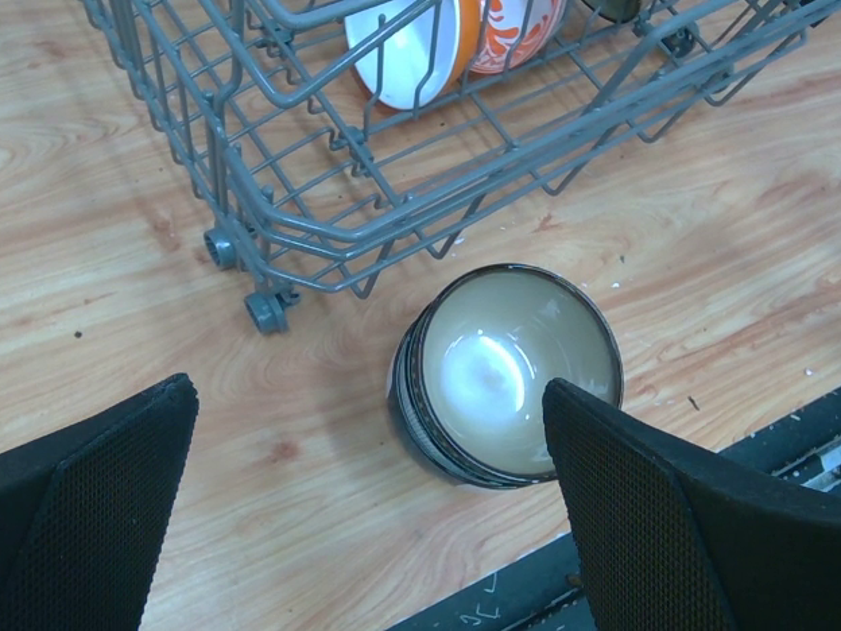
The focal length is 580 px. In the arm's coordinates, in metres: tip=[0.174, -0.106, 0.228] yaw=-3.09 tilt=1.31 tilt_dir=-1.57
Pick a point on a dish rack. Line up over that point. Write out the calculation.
Dish rack: pixel (345, 185)
Where the gripper would land: (310, 496)
Error right in the image ≈ 0.012 m
Error up in the image ≈ 0.222 m
Image right, in the arm's axes = (cos(yaw), sin(yaw)) = (cos(-3.09), sin(-3.09)) = (-0.999, -0.052)
Image up, in the arm's axes = (-sin(yaw), cos(yaw)) = (0.052, -0.999)
Move = error right * image right + error up * image up = 0.012 * (-0.999, -0.052) + 0.222 * (0.052, -0.999) = (0.000, -0.222) m
Goal = tip + move = (0.174, -0.106) + (0.000, -0.222) = (0.174, -0.328) m
Length of the move = sqrt(0.000^2 + (-0.222)^2) = 0.222 m
Lined up before the move (within 0.02 m)? 0.222 >= 0.02, so no
